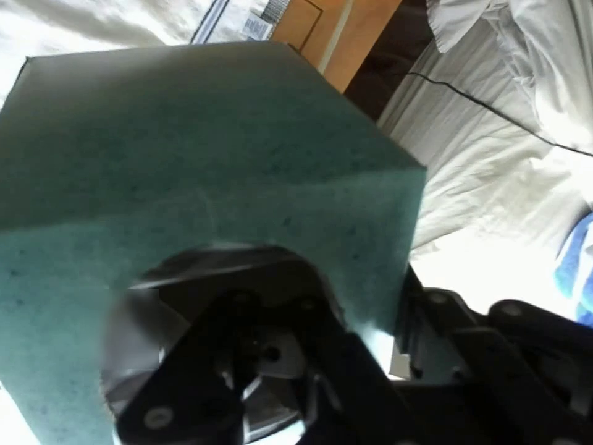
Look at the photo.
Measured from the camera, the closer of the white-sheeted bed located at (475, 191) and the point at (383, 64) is the white-sheeted bed located at (475, 191).
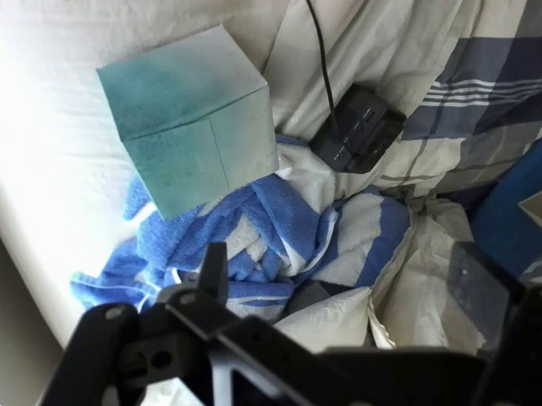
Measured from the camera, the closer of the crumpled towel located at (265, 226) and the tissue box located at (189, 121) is the tissue box.
